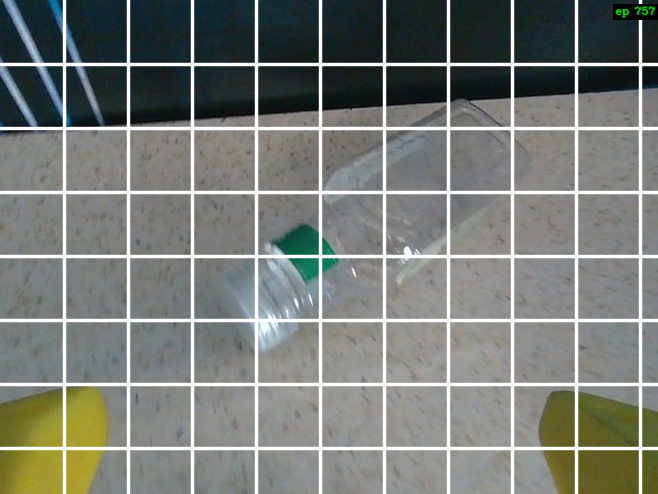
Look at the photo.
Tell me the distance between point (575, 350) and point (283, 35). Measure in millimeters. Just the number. 236
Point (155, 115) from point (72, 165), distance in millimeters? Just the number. 58
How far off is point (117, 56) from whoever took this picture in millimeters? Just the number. 232
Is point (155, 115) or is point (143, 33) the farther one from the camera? point (155, 115)
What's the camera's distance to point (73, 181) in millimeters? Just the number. 241
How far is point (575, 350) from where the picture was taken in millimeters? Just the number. 239
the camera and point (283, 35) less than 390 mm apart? Yes
